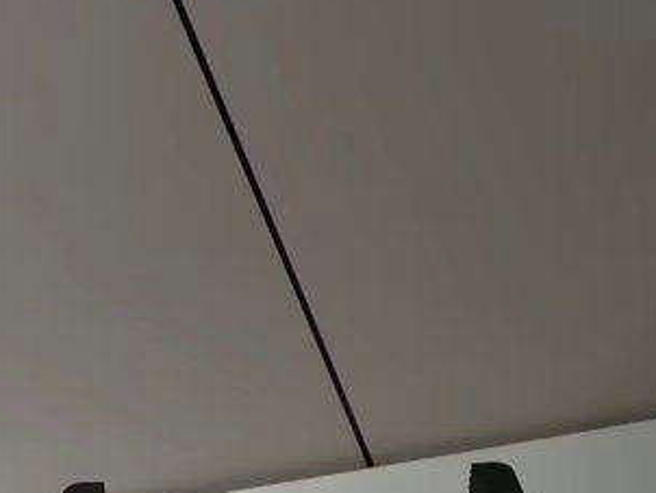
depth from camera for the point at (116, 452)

0.583 m.

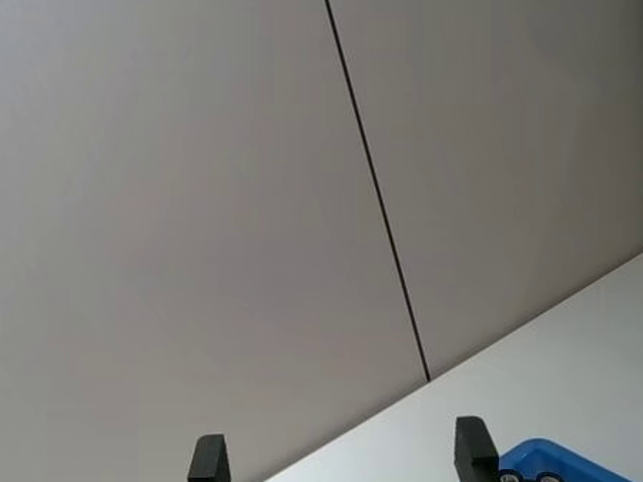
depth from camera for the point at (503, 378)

0.573 m.

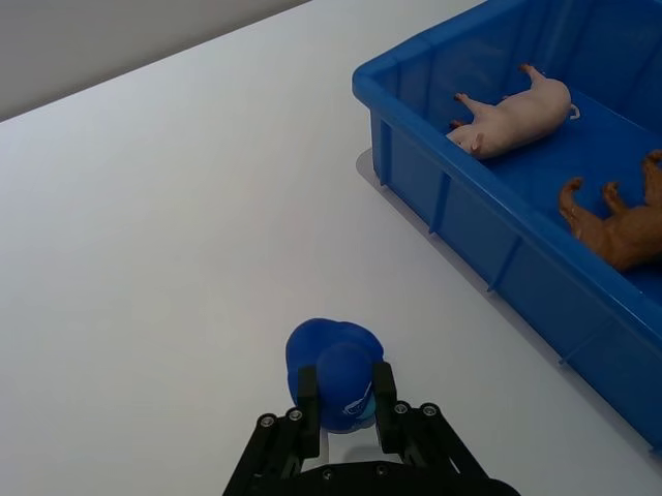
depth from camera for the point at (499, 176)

0.252 m.

